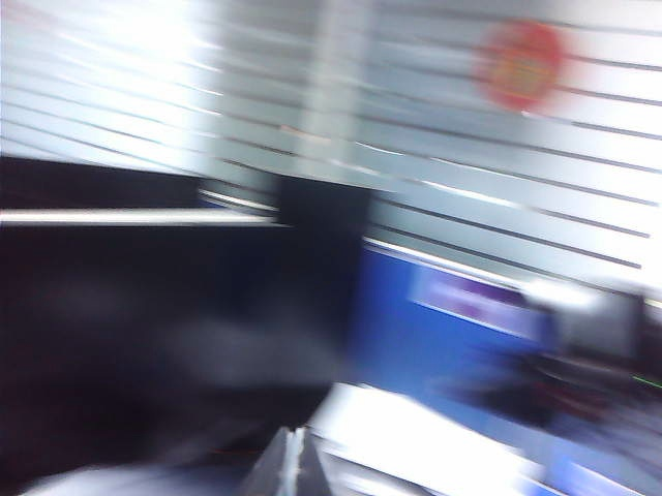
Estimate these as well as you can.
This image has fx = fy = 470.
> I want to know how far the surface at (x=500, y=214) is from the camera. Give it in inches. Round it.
38 inches.
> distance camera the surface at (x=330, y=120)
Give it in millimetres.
1090 millimetres.
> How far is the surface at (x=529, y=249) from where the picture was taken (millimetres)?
939 millimetres.
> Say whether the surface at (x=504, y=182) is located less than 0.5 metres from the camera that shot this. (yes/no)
No.
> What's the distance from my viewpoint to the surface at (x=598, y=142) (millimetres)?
887 millimetres.
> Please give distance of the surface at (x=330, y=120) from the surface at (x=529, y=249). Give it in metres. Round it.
0.52 metres.
